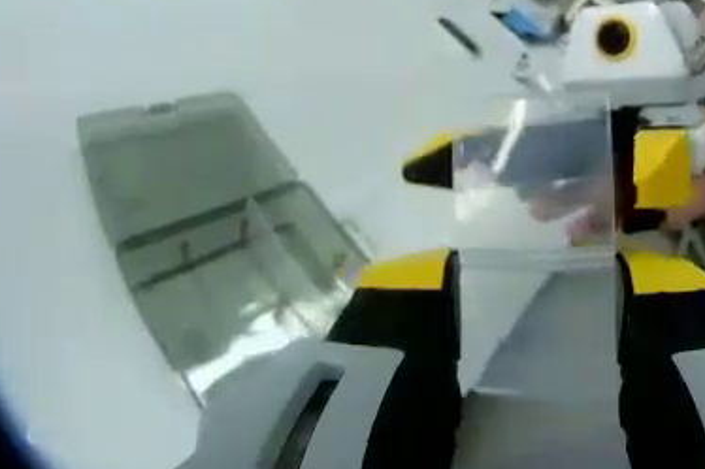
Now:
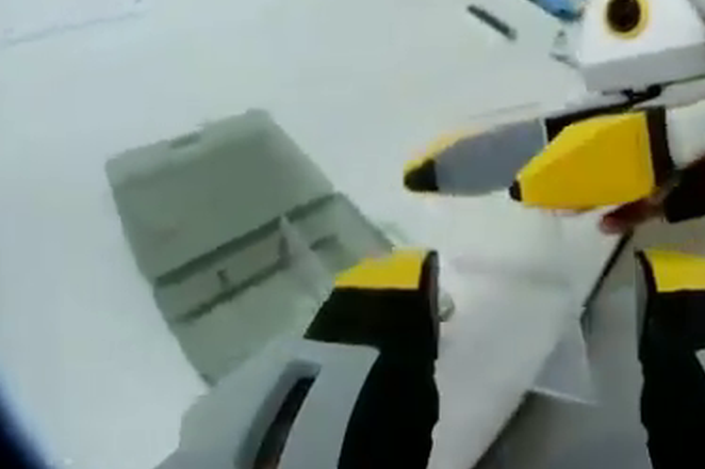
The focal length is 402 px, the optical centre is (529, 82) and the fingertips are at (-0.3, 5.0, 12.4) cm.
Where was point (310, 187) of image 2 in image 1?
[275, 173]
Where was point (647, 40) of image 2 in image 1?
[632, 65]
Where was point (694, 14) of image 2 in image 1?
[676, 46]
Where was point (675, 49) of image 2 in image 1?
[656, 77]
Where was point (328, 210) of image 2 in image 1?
[289, 197]
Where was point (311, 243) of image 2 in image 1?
[274, 227]
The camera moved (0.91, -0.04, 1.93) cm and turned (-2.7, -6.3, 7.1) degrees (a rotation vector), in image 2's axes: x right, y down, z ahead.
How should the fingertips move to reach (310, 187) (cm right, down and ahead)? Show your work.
In image 1: (275, 173)
Lens distortion: too large to triangulate
Depth: about 26.4 cm
Right of the camera: about -16.6 cm
Down from the camera: about 8.0 cm
From the fingertips = (right, down, depth) - fingertips = (-16.6, 8.0, 26.4) - (-0.3, 5.0, 12.4) = (-16.3, 3.0, 14.0) cm
Between the fingers? no
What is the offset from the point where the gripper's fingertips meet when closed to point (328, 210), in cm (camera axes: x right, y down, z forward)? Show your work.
In image 1: (289, 197)
Lens distortion: too large to triangulate
Depth: about 25.0 cm
Right of the camera: about -14.2 cm
Down from the camera: about 9.1 cm
From the fingertips = (right, down, depth) - fingertips = (-14.2, 9.1, 25.0) - (-0.3, 5.0, 12.4) = (-13.9, 4.1, 12.6) cm
Between the fingers? no
